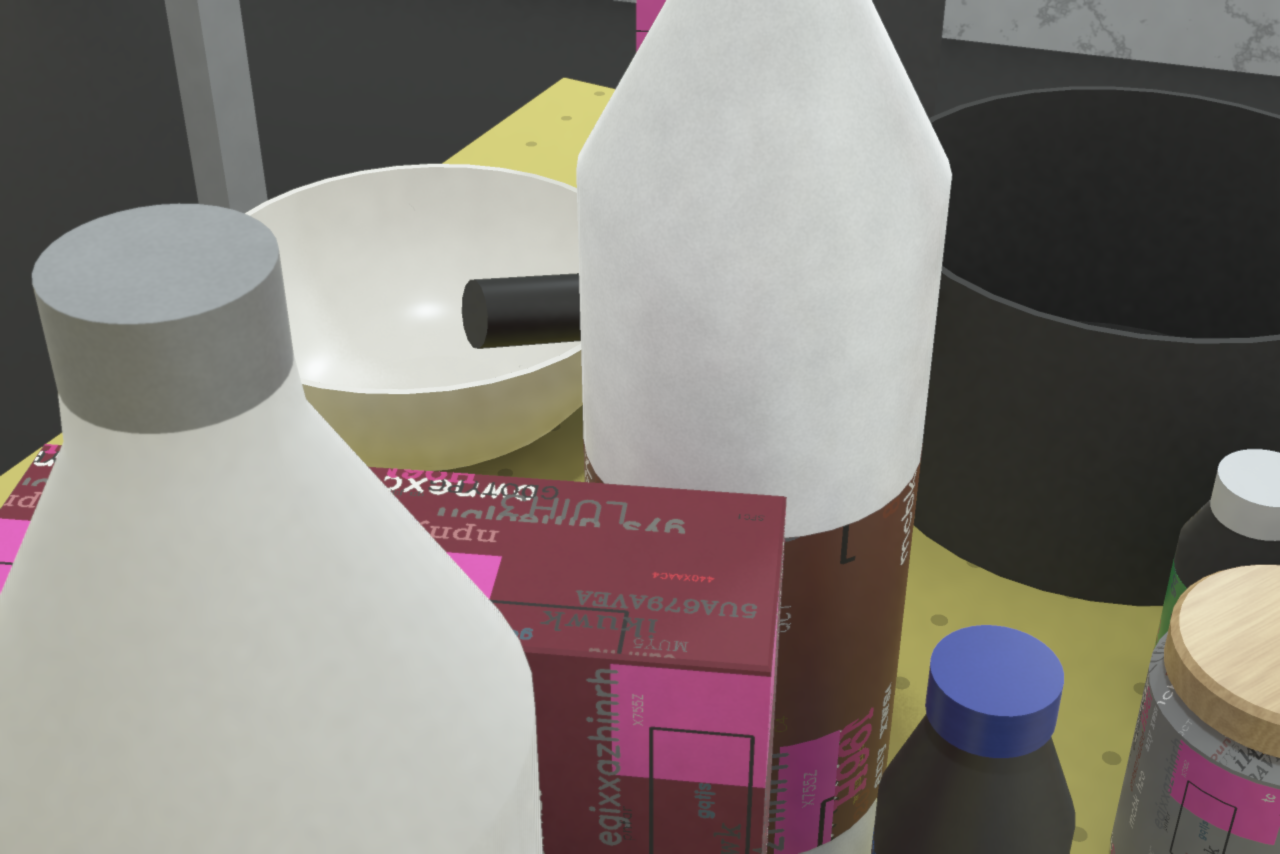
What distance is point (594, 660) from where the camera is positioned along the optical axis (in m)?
0.331

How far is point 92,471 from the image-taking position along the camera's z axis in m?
0.220

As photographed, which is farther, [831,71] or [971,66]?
[971,66]

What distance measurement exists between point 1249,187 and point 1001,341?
0.196m

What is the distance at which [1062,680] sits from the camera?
392mm

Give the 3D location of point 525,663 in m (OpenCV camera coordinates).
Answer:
(-0.018, 0.037, 0.270)

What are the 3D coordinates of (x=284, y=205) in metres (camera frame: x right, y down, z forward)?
(-0.152, -0.095, 0.746)

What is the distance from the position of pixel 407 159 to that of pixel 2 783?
2.645 metres

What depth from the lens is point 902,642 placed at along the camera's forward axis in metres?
0.618

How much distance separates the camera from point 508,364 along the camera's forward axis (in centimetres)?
75.6

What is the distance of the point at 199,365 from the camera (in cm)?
21.0

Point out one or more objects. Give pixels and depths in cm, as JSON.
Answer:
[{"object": "pot", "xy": [1052, 399], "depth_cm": 59.3}]

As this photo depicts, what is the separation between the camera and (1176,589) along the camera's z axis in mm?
563

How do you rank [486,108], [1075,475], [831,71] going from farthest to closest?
[486,108] > [1075,475] > [831,71]

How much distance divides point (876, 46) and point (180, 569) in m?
0.220

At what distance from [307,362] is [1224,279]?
39.4cm

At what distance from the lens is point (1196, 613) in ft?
1.583

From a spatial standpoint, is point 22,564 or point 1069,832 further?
point 1069,832
